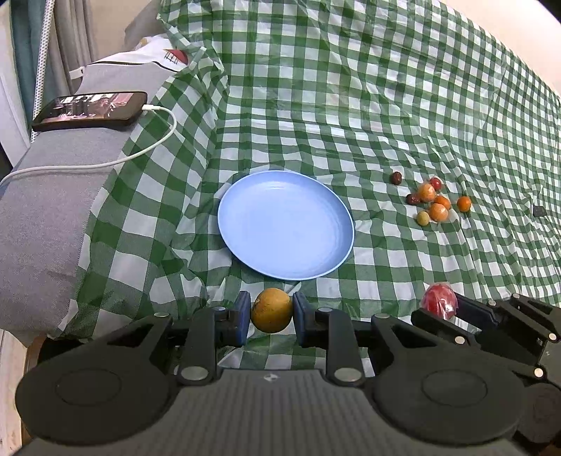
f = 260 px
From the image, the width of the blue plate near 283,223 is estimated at 200 mm.
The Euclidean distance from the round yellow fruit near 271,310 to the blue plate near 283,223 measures 272 mm.
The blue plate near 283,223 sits 392 mm from the camera.
